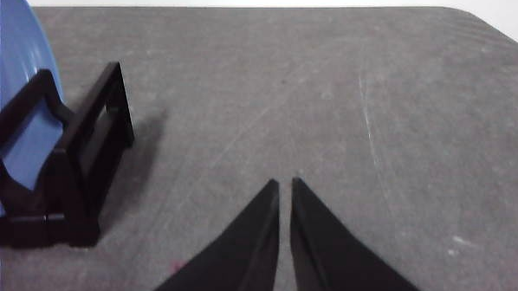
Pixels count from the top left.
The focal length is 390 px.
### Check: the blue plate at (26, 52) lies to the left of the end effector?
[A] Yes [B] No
[A] Yes

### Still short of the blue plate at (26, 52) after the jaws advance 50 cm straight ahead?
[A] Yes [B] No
[B] No

